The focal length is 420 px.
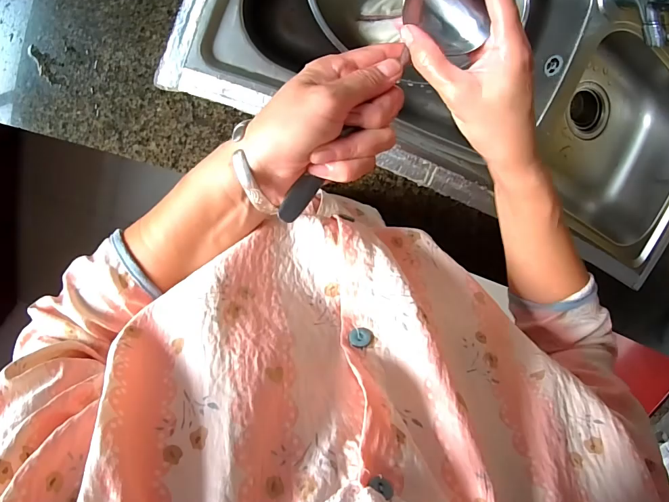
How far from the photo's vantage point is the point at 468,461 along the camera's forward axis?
170 mm

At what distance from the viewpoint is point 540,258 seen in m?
0.292

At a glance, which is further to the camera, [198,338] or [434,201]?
[434,201]

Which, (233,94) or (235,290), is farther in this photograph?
(233,94)

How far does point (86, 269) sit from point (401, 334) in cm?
21.5

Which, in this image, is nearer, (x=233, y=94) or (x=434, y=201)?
(x=233, y=94)

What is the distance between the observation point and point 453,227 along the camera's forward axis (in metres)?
0.536

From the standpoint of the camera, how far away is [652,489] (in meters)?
0.147

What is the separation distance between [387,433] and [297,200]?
15.2 cm

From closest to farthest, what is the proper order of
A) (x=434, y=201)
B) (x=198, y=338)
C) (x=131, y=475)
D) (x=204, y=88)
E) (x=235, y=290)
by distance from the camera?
(x=131, y=475)
(x=198, y=338)
(x=235, y=290)
(x=204, y=88)
(x=434, y=201)

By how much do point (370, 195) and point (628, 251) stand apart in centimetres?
48.3

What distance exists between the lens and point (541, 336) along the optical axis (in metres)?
0.326

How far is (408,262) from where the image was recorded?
0.306 metres

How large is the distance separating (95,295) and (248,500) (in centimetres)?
18.1

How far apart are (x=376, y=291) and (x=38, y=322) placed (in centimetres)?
24.1

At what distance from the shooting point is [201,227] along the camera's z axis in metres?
0.253

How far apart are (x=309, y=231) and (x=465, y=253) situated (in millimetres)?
344

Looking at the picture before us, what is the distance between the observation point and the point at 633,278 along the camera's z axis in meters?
0.617

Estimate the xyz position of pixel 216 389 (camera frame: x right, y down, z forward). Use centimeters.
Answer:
(-5.5, 6.5, 18.2)

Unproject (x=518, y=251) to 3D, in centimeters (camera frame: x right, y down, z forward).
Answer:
(14.8, -0.1, 31.1)

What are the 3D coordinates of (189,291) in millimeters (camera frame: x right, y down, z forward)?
(-87, 24, 238)

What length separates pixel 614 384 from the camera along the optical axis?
9.45 inches

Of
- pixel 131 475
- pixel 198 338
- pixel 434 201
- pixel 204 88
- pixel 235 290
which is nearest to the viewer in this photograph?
pixel 131 475
